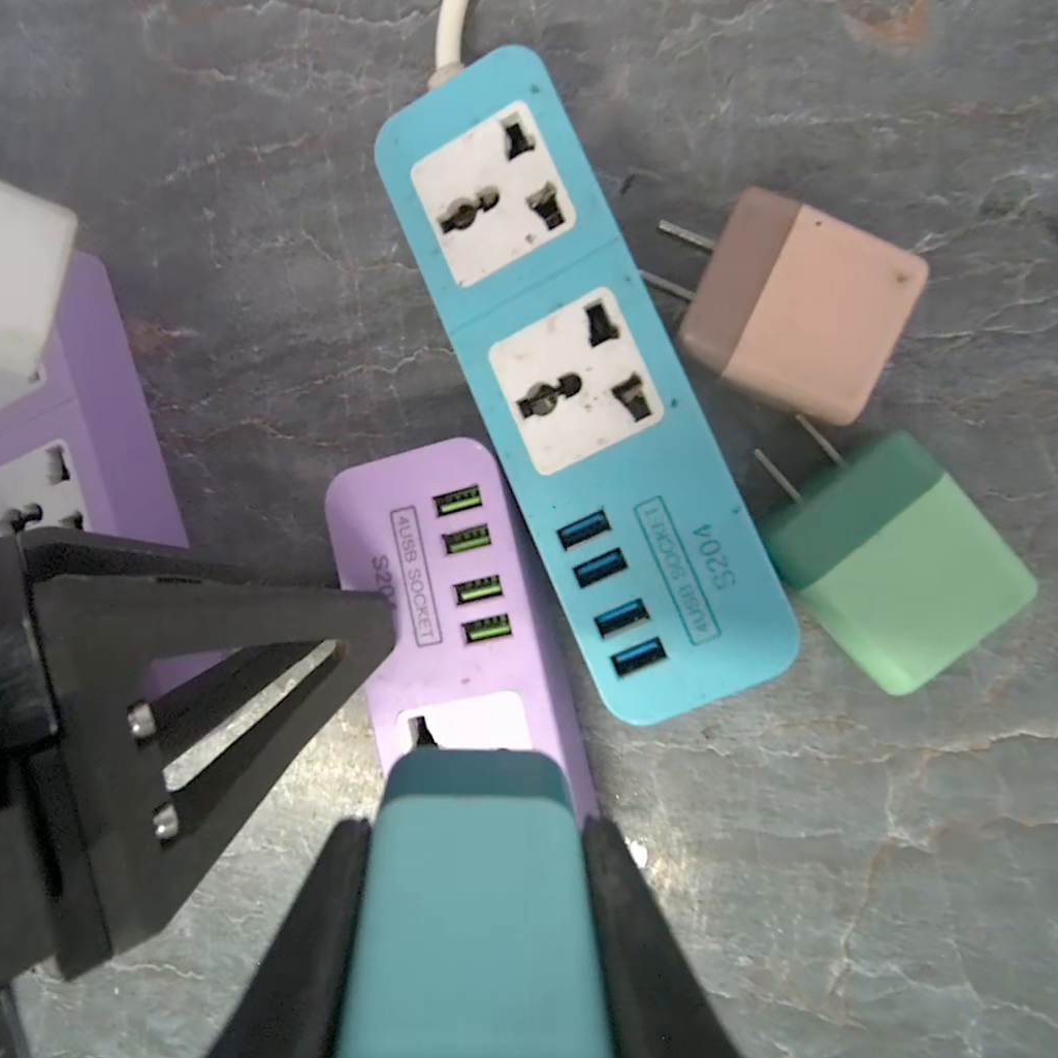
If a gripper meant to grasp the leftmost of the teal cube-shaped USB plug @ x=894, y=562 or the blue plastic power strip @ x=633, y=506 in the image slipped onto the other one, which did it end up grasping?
The teal cube-shaped USB plug
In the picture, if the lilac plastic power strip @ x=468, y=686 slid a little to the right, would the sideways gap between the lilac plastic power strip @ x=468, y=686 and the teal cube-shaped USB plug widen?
No
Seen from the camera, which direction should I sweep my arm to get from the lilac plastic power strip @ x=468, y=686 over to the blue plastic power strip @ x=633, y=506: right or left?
Right
